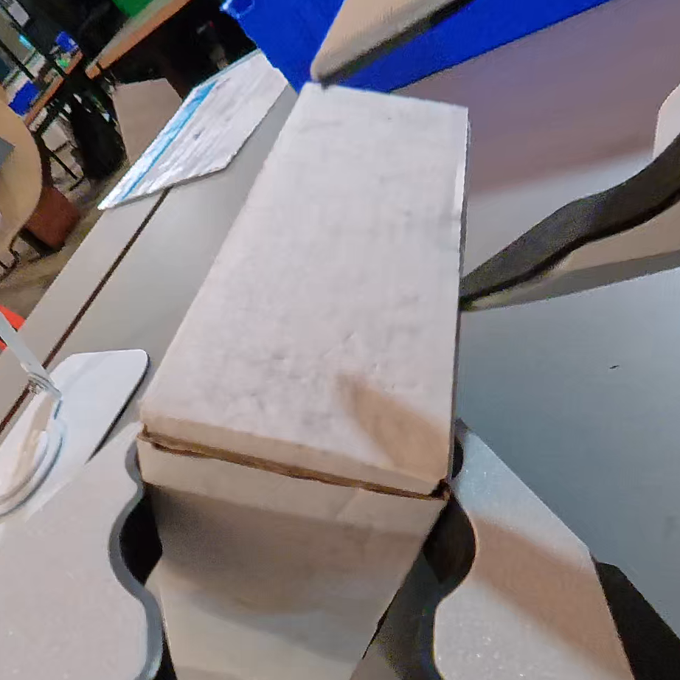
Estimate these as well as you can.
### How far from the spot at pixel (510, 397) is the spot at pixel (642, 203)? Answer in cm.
roughly 12.5 cm

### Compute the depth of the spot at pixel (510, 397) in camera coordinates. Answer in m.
roughly 0.227 m

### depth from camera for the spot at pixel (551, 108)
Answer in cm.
roughly 34.6 cm

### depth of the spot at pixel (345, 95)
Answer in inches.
roughly 7.9 in

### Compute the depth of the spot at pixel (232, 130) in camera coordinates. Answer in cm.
roughly 66.7 cm

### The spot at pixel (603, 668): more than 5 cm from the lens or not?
yes

